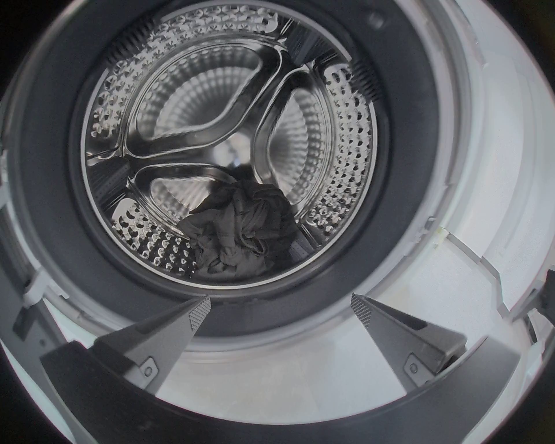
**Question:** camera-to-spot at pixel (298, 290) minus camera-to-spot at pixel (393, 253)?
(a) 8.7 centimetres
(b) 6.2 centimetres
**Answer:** b

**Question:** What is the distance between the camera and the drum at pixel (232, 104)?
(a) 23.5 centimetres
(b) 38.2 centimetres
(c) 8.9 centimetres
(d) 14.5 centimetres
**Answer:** a

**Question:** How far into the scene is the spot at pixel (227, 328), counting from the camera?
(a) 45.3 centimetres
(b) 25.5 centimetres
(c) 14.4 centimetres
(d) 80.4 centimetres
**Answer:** c

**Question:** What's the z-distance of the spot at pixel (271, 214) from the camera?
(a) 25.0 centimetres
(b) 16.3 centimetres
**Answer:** a

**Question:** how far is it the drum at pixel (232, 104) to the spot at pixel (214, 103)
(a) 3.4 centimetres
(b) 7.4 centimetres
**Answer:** a

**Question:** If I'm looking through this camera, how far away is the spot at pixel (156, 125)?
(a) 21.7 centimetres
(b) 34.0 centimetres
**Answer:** a

